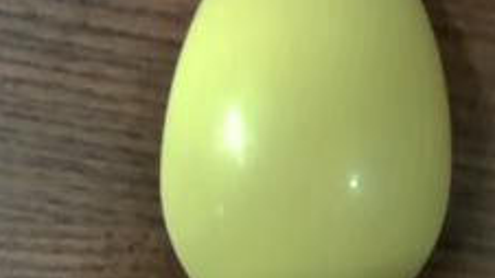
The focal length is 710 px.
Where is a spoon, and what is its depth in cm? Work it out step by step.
Position in the image: (305, 143)
Endpoints: (178, 253), (428, 253)
Span in the image = 428 − 178 = 250 px
Actual span ≈ 3.0 cm
Distance from the camera = focal length × actual span ÷ span in the image = 710 × 3.0 ÷ 250 = 8.5 cm
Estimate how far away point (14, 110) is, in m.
0.09
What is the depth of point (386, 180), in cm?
8.0
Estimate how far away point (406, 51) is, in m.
0.08
